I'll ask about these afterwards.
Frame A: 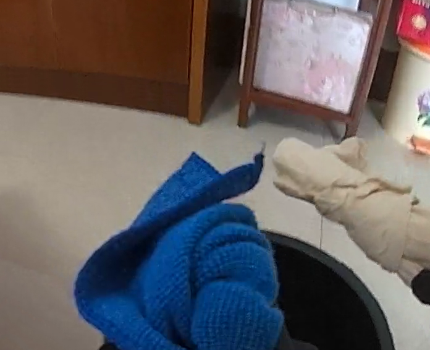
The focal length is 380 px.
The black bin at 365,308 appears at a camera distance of 12.1 in.
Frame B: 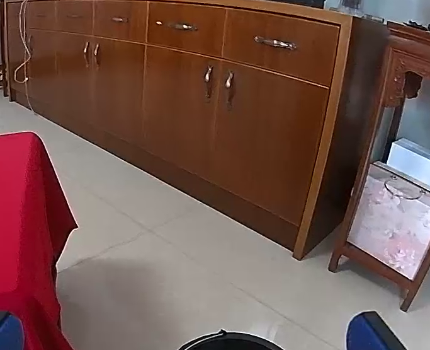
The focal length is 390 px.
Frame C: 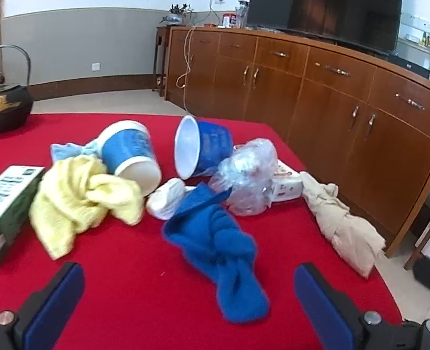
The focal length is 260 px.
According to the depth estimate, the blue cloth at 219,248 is 7.5 in from the camera.
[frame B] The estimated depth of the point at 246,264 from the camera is 46.8 in.
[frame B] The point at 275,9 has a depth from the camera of 40.9 in.
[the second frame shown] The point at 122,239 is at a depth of 47.9 in.
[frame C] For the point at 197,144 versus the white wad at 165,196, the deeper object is the point at 197,144.
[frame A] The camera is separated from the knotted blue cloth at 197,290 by 3.6 in.
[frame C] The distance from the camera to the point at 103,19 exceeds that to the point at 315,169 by 32.6 in.
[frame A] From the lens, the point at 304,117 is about 41.8 in away.
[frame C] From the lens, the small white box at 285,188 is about 11.8 in away.
